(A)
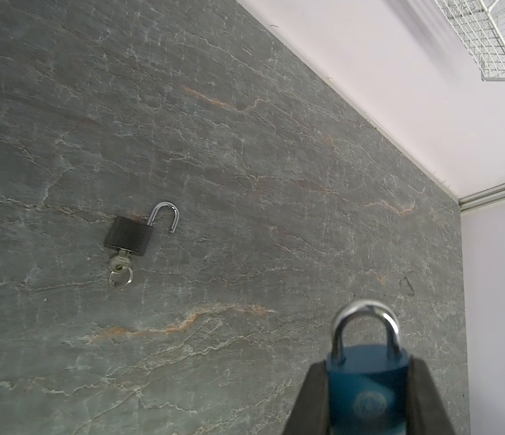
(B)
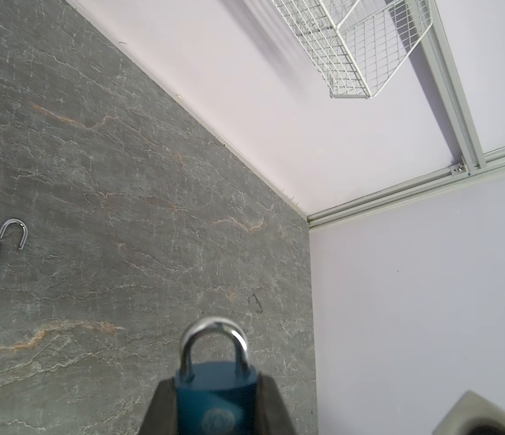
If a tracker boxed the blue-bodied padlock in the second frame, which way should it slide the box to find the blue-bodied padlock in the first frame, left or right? right
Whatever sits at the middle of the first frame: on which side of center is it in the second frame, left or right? left
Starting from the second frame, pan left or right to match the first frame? left
